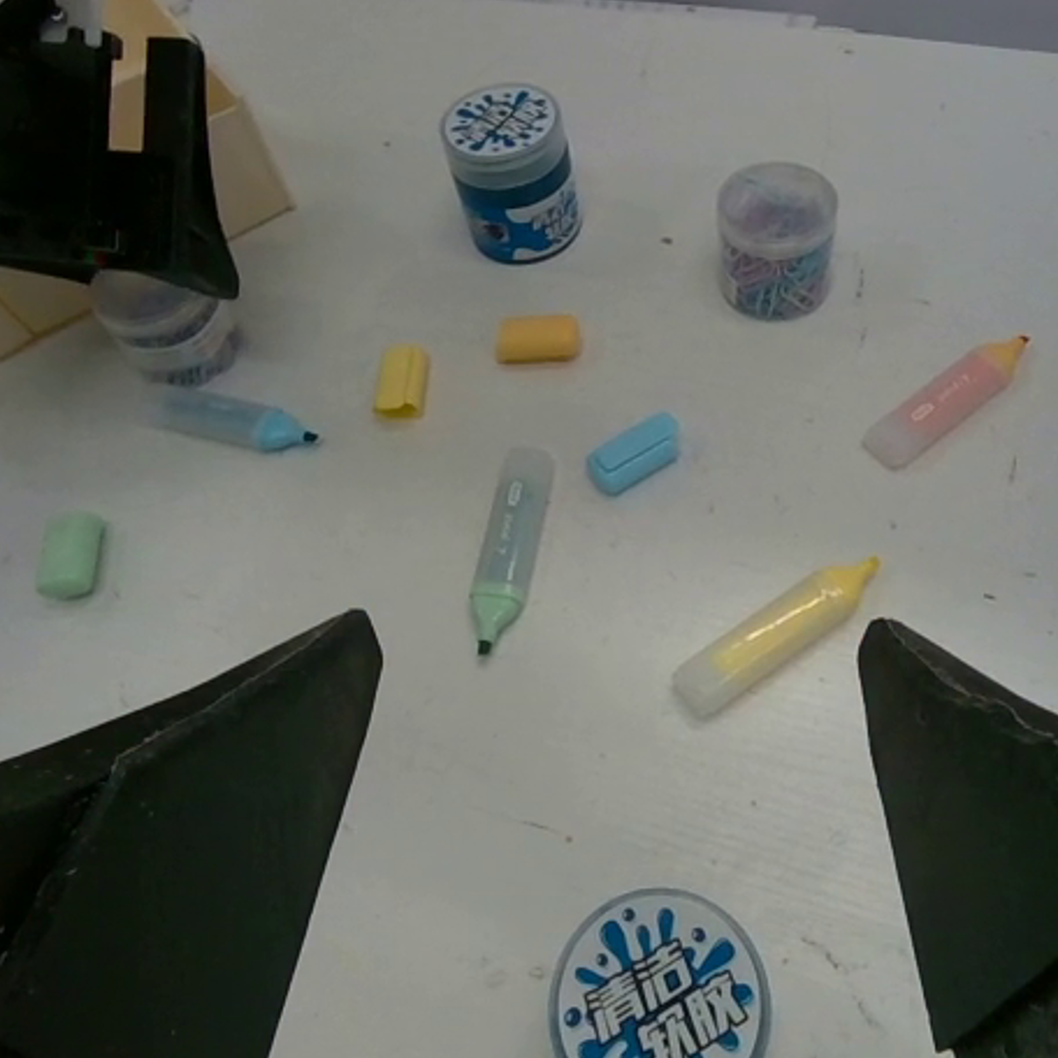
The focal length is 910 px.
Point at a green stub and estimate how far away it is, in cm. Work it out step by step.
Pixel: (75, 534)
Edges: (63, 600), (77, 511)
Size in pixels = √((77 - 63)² + (600 - 511)²) = 90 px
Actual size ≈ 4.4 cm
Distance = focal length · actual size / size in pixels = 910 · 4.4 / 90 = 44.5 cm
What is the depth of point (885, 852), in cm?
34.0
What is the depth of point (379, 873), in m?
0.351
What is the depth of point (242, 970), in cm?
10.4
